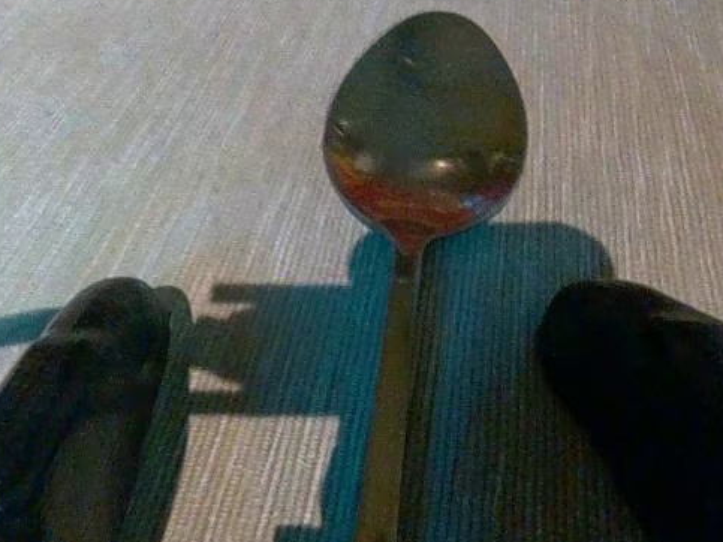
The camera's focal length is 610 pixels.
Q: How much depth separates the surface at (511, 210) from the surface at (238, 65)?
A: approx. 2.3cm
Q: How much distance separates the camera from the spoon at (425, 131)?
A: approx. 11.1cm
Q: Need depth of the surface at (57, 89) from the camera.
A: approx. 14.0cm
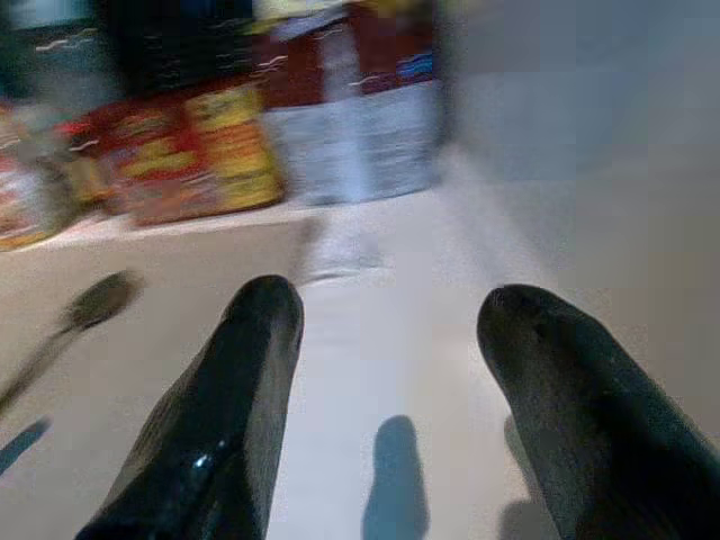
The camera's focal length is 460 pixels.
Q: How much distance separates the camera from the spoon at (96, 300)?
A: approx. 33.2cm
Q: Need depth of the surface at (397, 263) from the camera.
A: approx. 31.9cm
